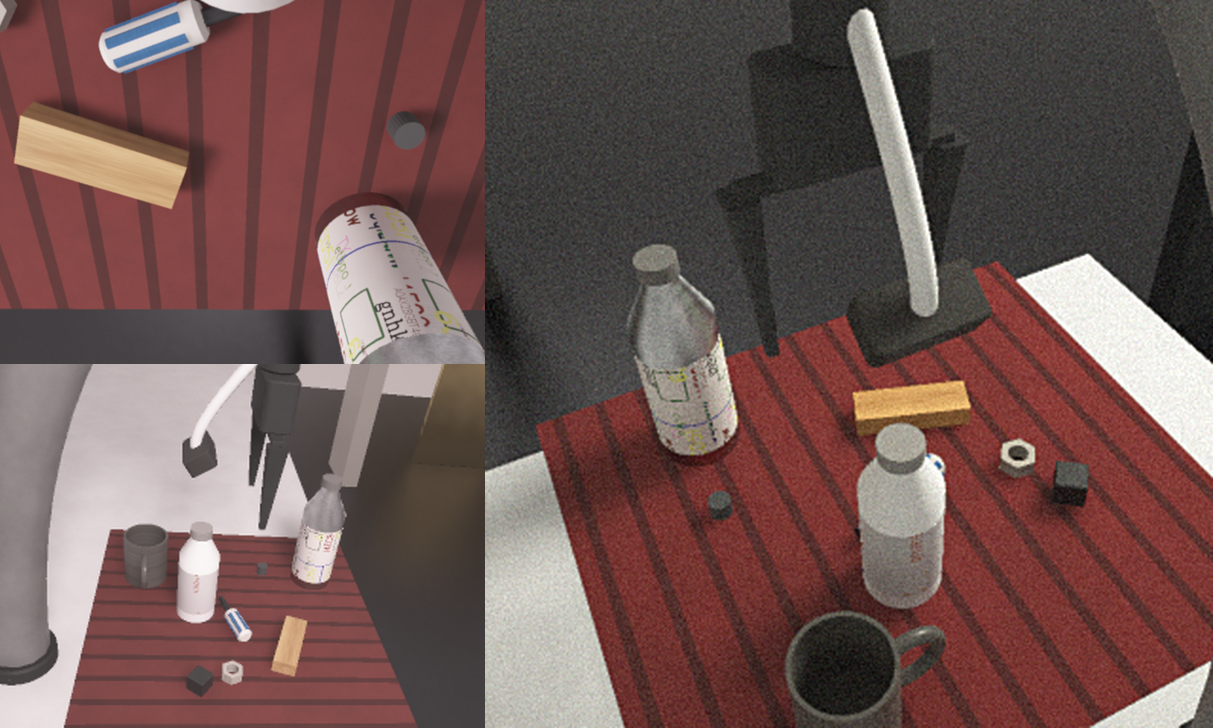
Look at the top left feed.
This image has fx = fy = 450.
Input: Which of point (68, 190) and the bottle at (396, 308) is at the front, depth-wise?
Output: The bottle at (396, 308).
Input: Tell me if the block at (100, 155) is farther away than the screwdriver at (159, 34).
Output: yes
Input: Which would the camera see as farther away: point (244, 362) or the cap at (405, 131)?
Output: It's point (244, 362).
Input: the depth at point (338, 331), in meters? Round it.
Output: Point (338, 331) sits about 0.24 m away.
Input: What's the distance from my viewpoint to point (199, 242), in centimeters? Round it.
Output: Roughly 32 cm.
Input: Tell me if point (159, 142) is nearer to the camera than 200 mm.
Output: no
